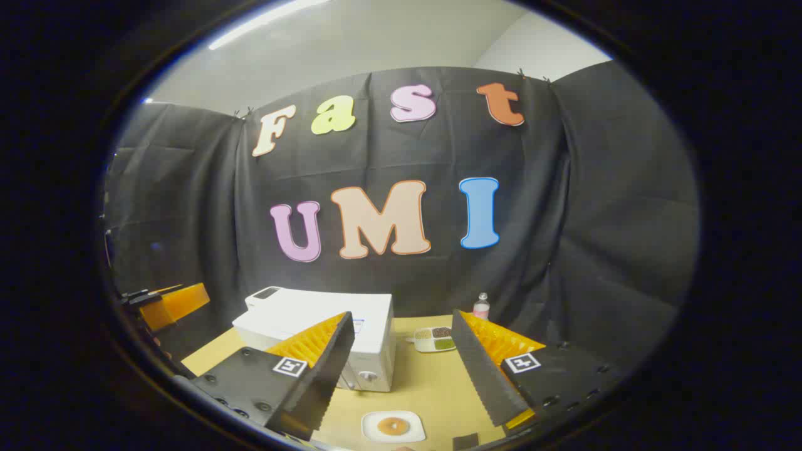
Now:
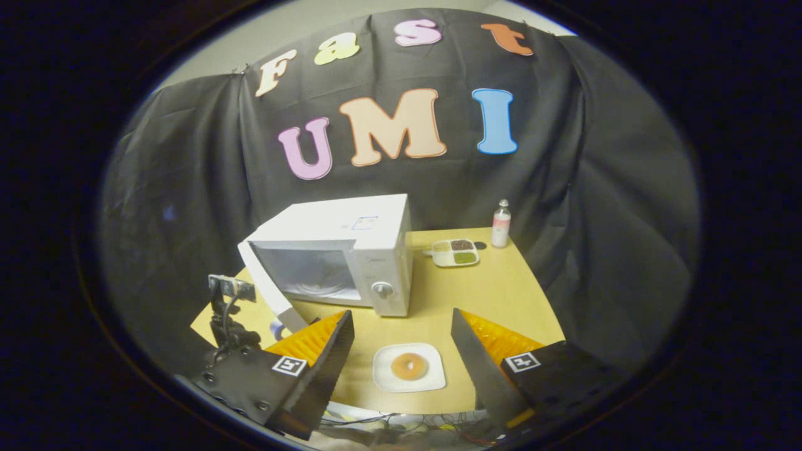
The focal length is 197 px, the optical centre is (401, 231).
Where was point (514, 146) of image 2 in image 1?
[496, 238]
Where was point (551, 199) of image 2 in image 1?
[531, 280]
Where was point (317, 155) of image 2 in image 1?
[307, 238]
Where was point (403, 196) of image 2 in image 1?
[388, 297]
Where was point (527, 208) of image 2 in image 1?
[507, 293]
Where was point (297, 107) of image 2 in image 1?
[290, 181]
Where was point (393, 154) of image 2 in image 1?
[380, 250]
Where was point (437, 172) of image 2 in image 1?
[420, 267]
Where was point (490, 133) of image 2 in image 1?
[473, 228]
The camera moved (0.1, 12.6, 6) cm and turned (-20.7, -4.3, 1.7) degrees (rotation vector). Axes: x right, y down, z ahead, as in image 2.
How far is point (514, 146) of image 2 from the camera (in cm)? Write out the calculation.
In image 1: (496, 238)
Lens distortion: too large to triangulate
Estimated depth ≈ 59.3 cm
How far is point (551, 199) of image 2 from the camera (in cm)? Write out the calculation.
In image 1: (531, 280)
Lens distortion: too large to triangulate
Estimated depth ≈ 66.7 cm
